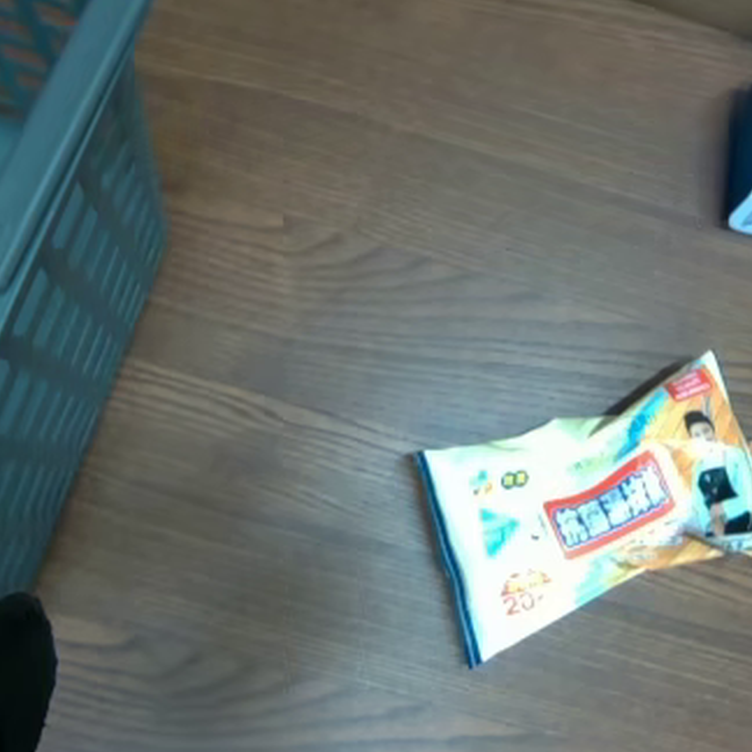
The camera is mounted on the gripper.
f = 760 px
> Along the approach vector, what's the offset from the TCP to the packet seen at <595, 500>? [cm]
31.7 cm
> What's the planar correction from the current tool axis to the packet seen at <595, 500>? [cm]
10.0 cm right and 20.7 cm down
